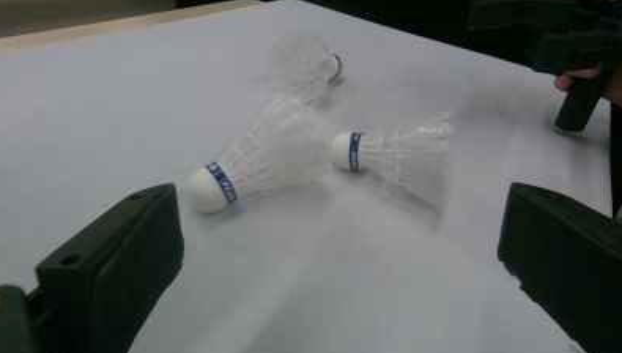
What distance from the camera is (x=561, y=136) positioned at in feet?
1.062

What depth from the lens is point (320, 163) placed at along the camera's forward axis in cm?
20.0

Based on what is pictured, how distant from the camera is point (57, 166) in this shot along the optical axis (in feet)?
0.698

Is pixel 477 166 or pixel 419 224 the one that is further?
pixel 477 166

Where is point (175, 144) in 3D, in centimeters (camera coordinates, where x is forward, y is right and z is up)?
(24.5, -9.8, 2.3)

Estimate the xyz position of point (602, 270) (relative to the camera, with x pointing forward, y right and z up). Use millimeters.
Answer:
(63, 53, -17)

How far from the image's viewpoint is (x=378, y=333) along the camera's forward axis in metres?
0.159

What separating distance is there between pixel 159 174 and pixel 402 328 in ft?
0.555

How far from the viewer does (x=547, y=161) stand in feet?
0.948

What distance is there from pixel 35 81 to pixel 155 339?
27.1 cm

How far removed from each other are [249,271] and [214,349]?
0.040 meters

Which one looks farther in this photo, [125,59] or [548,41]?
[125,59]

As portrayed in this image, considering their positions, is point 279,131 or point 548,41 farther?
point 548,41

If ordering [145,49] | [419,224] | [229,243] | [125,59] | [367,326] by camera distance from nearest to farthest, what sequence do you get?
[367,326]
[229,243]
[419,224]
[125,59]
[145,49]

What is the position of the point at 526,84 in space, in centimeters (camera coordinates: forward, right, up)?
(41.4, 26.0, 11.1)

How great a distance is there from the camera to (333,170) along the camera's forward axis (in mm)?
246

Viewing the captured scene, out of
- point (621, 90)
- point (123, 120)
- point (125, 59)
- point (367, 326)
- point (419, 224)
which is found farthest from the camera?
point (125, 59)

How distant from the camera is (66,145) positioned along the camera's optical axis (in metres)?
0.229

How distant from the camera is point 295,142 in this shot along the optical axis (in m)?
0.189

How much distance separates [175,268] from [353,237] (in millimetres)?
129

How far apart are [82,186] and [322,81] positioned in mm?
222

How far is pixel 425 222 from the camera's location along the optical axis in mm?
217

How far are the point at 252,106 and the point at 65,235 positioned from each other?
0.174 m
